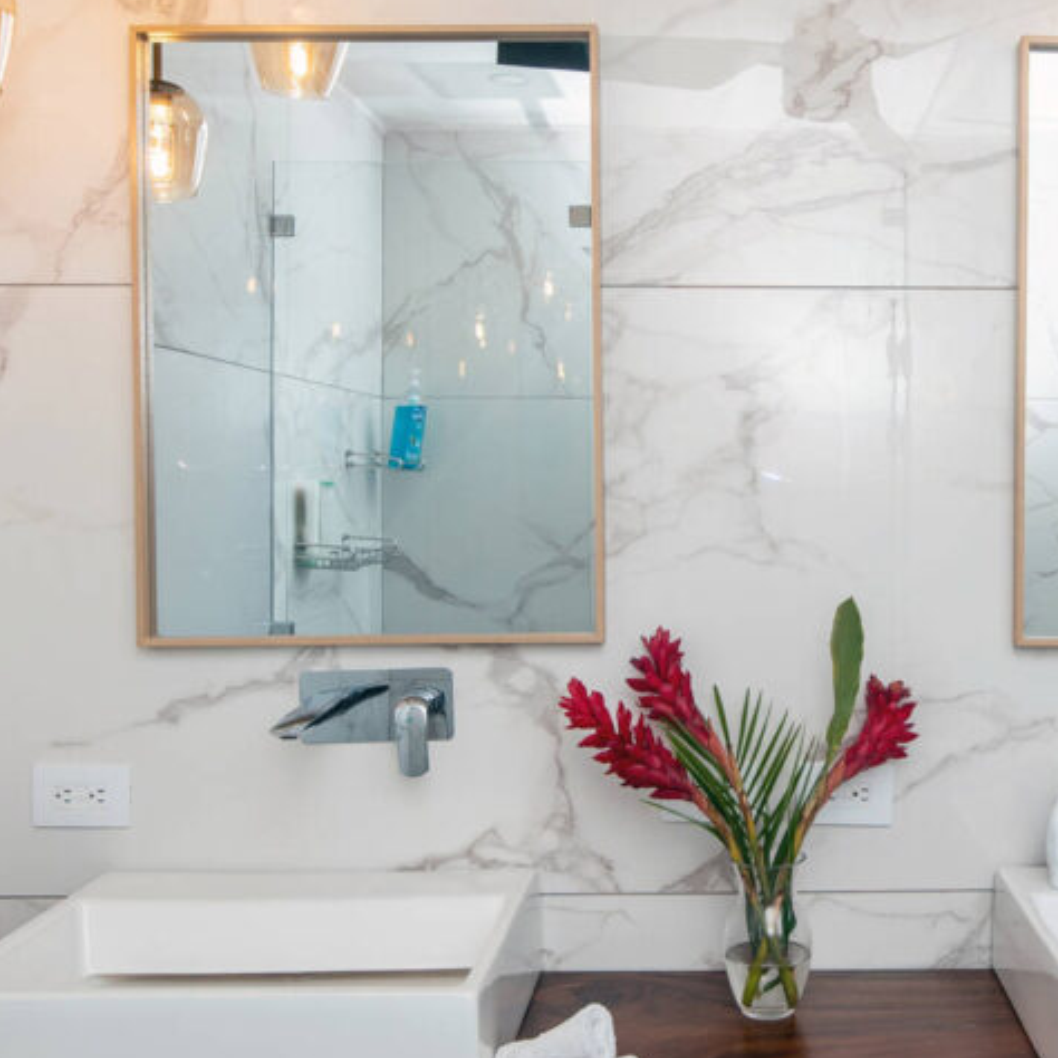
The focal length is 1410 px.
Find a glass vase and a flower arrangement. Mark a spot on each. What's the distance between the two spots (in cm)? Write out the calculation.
Glass vase: pixel (766, 943), depth ~ 147.8 cm
Flower arrangement: pixel (746, 780), depth ~ 161.3 cm
Offset across the image ~ 14.9 cm
Depth offset = 161.3 - 147.8 = 13.5 cm
Distance = sqrt(offset across the image**2 + depth offset**2) = sqrt(14.9**2 + 13.5**2) = 20.1 cm
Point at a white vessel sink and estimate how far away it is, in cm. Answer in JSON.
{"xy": [231, 1007], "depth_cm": 126.7}
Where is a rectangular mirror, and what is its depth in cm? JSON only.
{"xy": [369, 335], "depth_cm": 162.2}
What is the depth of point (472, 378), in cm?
162.3
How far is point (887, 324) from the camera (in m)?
1.645
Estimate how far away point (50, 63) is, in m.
1.638
